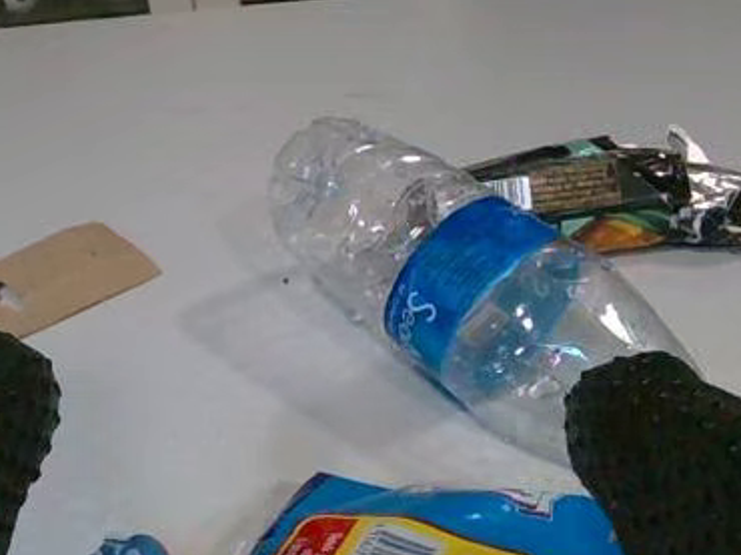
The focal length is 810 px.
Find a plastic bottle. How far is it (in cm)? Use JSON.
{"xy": [503, 307], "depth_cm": 19.6}
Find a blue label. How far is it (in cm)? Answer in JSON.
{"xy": [489, 235], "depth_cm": 19.9}
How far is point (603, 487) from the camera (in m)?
0.097
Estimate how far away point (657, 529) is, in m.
0.084
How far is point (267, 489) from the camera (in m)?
0.204
